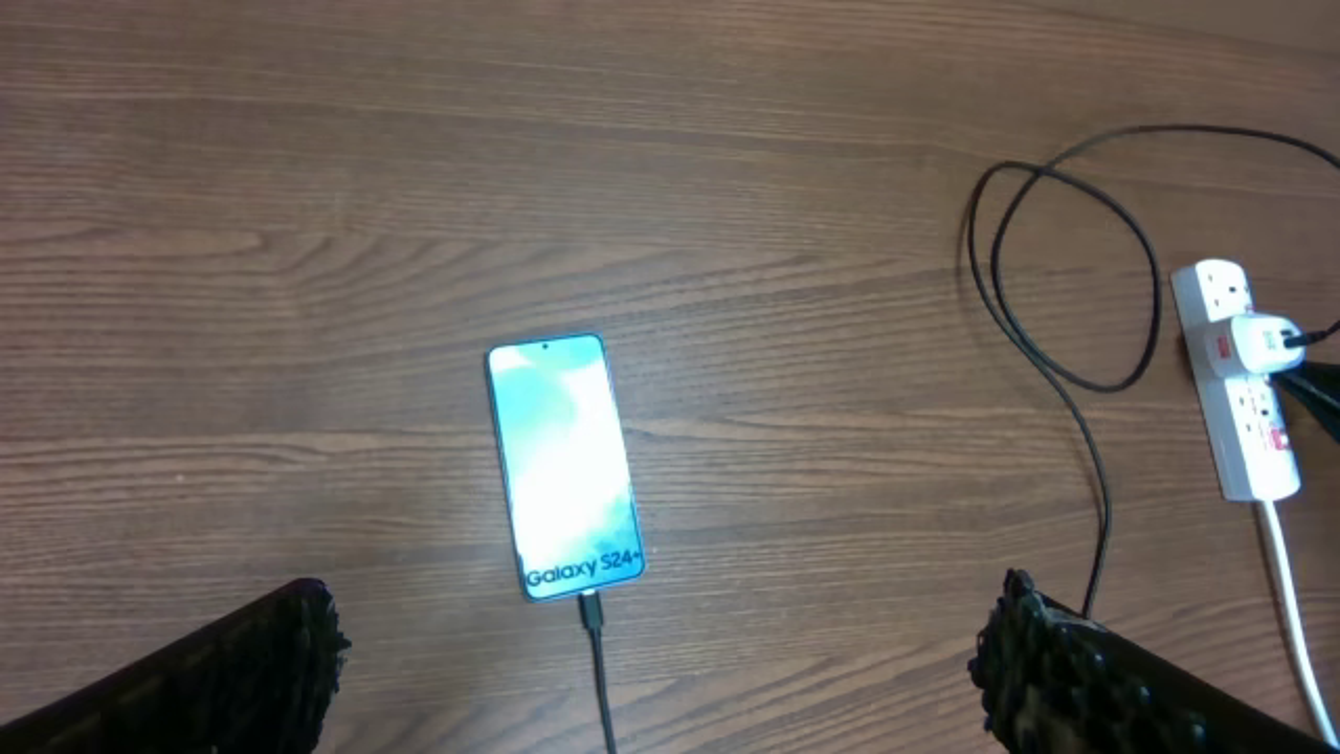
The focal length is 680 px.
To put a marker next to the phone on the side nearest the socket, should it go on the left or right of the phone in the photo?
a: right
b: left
a

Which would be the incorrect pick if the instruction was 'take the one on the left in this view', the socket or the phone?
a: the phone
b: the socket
b

